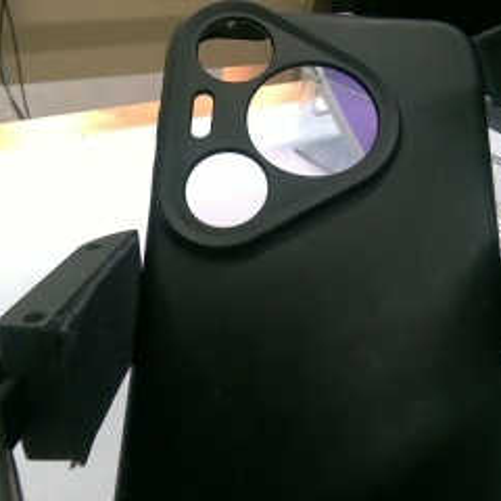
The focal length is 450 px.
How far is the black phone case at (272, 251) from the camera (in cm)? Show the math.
Real size ≈ 6.9 cm
Endpoints: (147, 251), (497, 251)
Apparent size = 497 - 147 = 350 px
Distance = focal length × real size / apparent size = 450 × 6.9 / 350 = 8.9 cm
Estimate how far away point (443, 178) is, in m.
0.093
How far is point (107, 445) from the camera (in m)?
0.180
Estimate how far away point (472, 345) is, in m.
0.084
